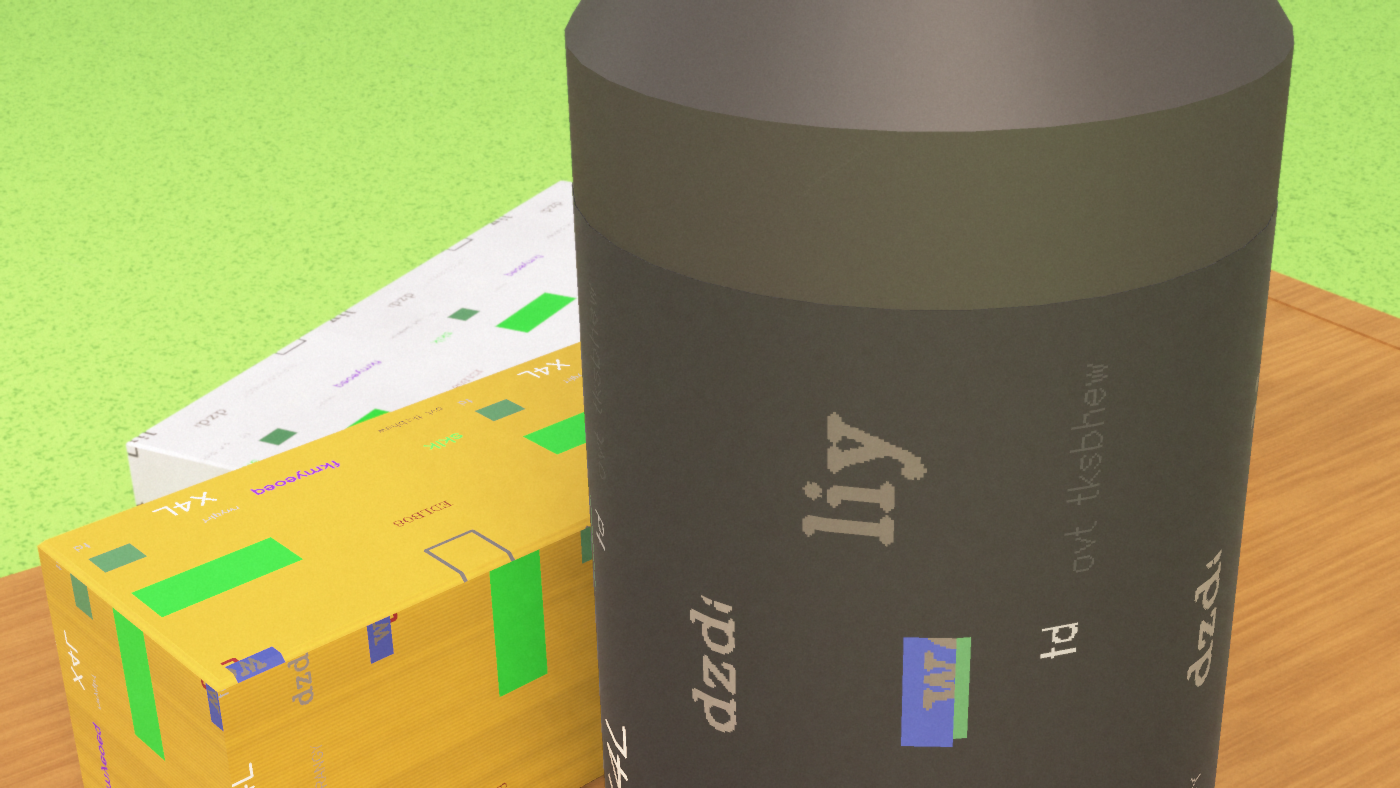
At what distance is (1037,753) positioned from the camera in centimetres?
17.9

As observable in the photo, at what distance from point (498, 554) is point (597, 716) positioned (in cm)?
3.1

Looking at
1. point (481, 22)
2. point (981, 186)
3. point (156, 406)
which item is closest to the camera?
point (981, 186)

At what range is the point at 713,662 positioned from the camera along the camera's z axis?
18.2 cm

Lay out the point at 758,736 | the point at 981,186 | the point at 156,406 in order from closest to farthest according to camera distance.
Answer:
1. the point at 981,186
2. the point at 758,736
3. the point at 156,406

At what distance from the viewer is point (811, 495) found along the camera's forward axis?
0.169 metres

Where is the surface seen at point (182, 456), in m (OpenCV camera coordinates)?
(-0.171, 0.021, 0.653)

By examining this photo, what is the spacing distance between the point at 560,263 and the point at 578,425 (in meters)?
0.544

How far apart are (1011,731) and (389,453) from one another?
104 mm

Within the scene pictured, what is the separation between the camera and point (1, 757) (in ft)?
0.853

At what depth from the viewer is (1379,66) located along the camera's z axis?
1207mm

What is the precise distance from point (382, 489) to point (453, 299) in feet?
1.734

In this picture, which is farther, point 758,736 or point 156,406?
point 156,406

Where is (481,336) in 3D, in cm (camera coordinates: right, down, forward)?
(-8.1, -2.1, 73.5)

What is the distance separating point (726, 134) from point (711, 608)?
4.5 centimetres

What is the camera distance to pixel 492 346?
0.726 meters

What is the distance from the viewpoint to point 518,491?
24.3 centimetres

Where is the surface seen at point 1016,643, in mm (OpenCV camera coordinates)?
(28, 22, 173)

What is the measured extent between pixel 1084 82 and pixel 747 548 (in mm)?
50

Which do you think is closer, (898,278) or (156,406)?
(898,278)

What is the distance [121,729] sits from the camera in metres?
0.233

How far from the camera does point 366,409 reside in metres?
0.681
